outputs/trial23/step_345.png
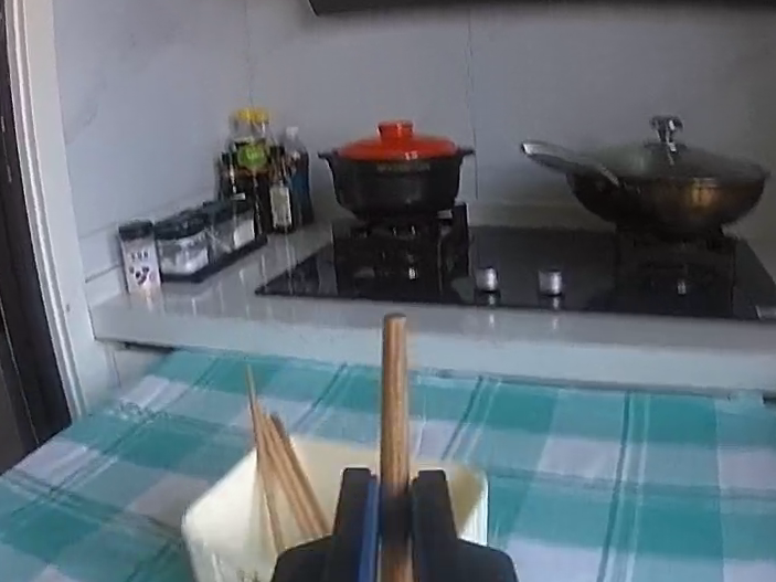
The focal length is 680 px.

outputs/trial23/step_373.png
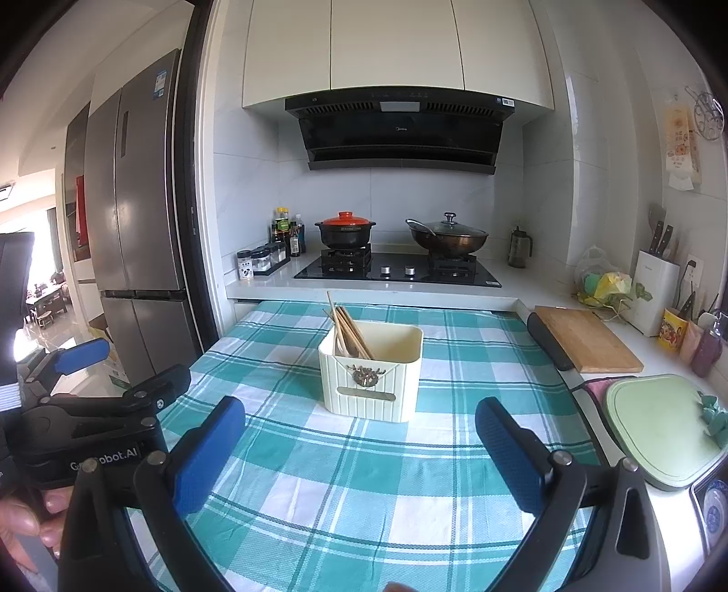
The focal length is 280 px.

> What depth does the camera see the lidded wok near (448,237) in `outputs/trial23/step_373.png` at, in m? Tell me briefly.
Maybe 0.940 meters.
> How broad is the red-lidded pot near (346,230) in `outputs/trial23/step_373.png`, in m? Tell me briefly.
Probably around 0.204 meters.
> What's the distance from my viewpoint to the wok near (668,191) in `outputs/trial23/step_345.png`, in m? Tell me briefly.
Roughly 0.836 meters from the viewpoint.
